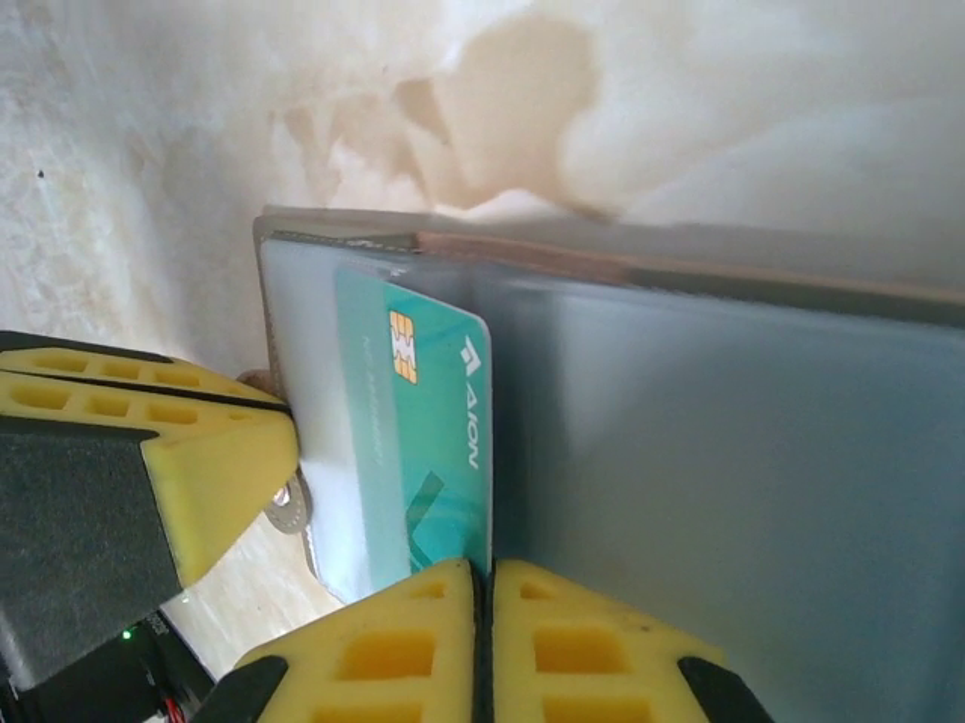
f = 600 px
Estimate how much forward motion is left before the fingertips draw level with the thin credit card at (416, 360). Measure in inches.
0.7 in
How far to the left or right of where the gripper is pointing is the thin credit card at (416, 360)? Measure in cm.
1.1 cm to the left
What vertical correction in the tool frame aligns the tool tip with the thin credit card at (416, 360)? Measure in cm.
3.2 cm up
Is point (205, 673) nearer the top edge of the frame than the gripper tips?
no
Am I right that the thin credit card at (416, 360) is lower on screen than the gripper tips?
no
